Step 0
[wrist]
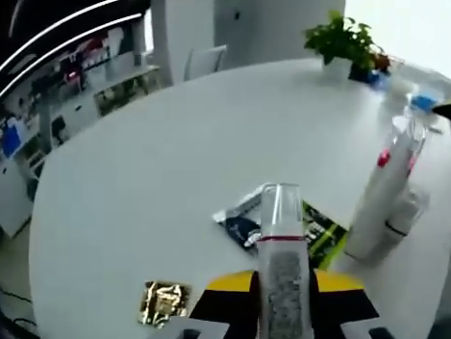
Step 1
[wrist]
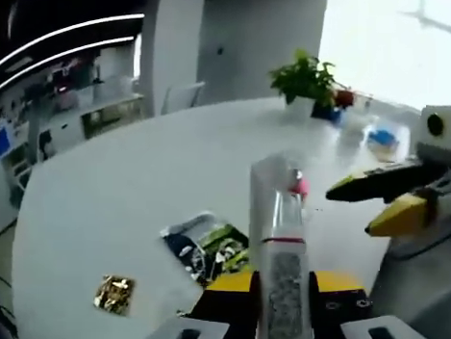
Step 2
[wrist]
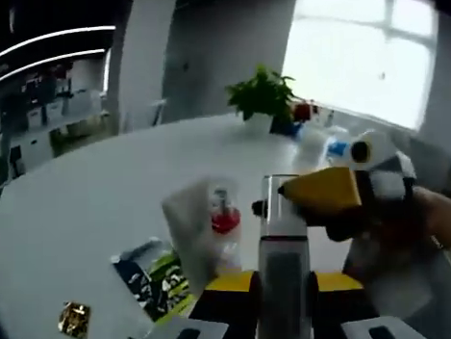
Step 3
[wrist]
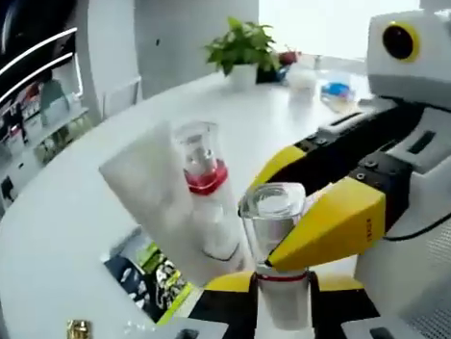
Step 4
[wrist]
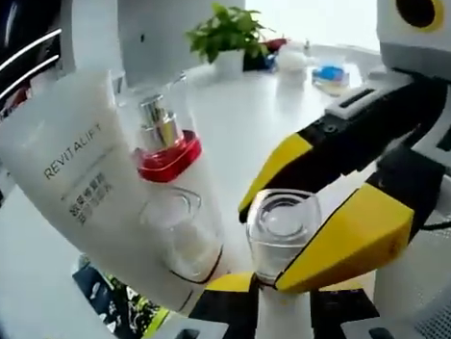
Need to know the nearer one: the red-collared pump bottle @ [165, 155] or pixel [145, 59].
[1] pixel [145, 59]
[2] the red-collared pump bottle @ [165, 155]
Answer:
2
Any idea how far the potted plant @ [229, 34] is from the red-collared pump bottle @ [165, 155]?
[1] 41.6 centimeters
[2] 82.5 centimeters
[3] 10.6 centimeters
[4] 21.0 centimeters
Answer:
2
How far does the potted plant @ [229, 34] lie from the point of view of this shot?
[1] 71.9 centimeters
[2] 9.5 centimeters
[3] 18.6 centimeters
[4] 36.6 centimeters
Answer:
1
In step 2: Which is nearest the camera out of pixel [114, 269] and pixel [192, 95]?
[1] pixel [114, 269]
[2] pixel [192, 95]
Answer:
1
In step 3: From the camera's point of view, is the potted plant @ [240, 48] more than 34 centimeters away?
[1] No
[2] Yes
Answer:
2
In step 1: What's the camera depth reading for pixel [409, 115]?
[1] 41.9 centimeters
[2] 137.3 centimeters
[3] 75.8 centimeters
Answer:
2
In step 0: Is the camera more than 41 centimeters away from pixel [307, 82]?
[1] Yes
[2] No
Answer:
1
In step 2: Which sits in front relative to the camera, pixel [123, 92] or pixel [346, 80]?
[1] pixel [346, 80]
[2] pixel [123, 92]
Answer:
1
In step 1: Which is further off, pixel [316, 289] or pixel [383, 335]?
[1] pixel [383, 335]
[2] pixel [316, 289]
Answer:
2
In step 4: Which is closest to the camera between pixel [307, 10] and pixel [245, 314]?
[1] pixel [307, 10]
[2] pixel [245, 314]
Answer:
2
